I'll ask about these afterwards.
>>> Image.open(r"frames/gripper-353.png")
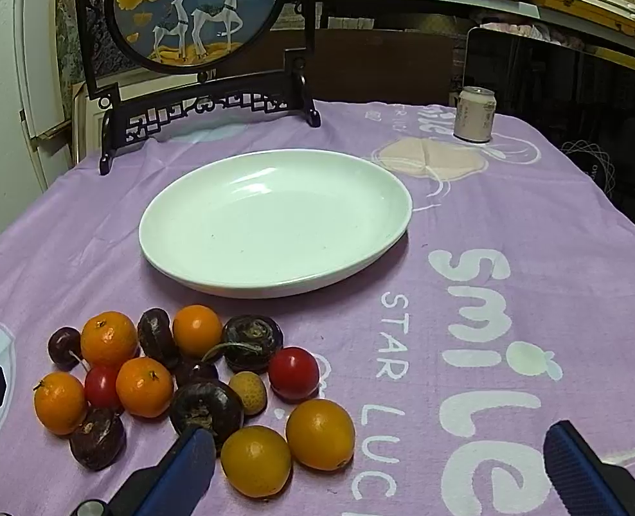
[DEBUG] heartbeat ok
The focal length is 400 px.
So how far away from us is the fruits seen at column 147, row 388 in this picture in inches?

8.3 inches.

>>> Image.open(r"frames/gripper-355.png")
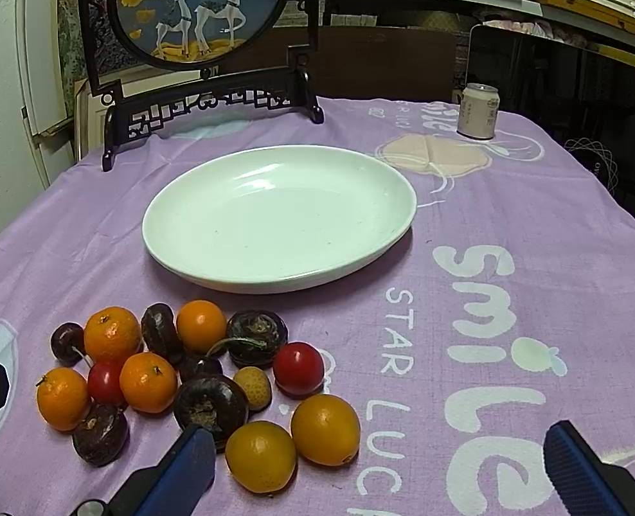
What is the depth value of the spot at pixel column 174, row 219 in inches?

15.0 inches.

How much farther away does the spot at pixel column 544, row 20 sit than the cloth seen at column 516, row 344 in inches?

32.8 inches.

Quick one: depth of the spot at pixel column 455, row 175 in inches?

18.5 inches.

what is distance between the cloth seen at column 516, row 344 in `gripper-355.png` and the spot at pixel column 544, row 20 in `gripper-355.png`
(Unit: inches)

56.0 inches.

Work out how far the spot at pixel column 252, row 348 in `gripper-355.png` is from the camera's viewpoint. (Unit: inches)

9.4 inches.

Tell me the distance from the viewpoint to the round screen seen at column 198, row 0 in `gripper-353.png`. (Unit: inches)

21.2 inches.

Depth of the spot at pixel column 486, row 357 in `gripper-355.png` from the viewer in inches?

9.4 inches.

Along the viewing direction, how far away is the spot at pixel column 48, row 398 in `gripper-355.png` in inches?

7.7 inches.

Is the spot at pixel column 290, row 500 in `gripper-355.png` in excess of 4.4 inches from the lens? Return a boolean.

True

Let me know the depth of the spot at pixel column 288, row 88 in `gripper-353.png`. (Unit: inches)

27.5 inches.

